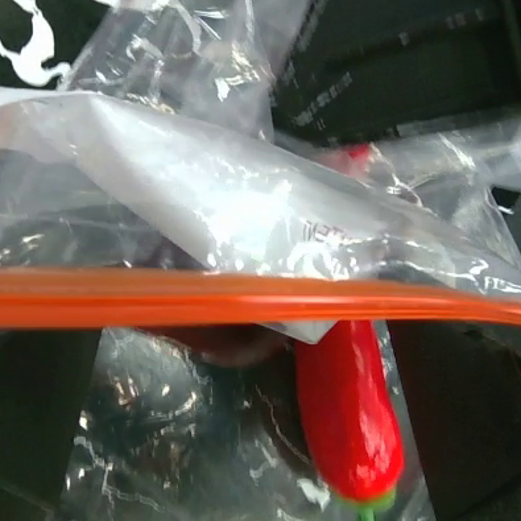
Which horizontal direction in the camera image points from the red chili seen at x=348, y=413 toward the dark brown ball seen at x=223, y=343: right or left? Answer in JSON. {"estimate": "left"}
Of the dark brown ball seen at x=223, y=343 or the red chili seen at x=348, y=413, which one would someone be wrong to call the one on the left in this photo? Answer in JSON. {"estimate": "the red chili"}
